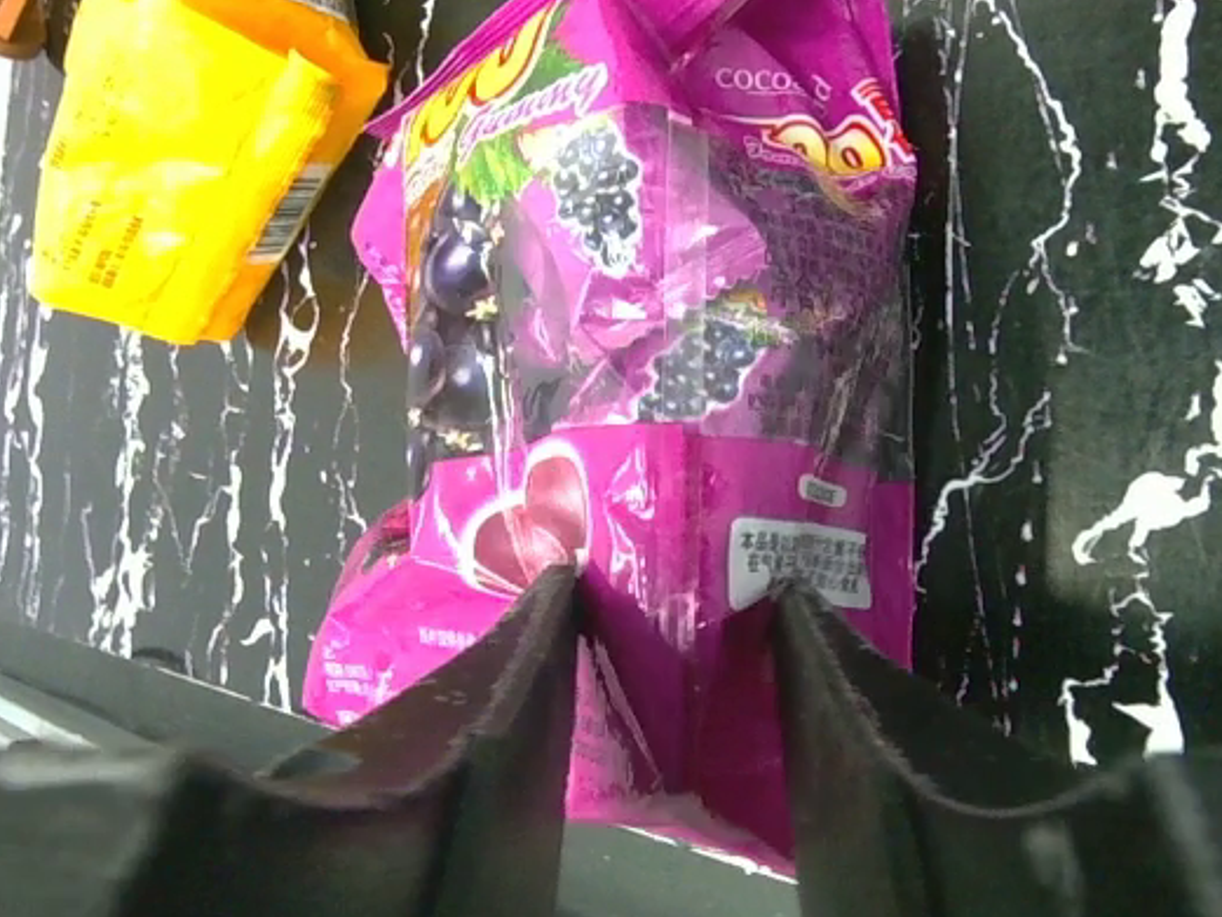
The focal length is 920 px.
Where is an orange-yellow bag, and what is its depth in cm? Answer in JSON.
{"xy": [221, 90], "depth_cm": 25.7}
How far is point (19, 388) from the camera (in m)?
0.52
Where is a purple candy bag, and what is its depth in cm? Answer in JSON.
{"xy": [632, 219], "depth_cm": 13.6}
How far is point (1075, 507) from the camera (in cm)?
15.6
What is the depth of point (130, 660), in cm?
39.6
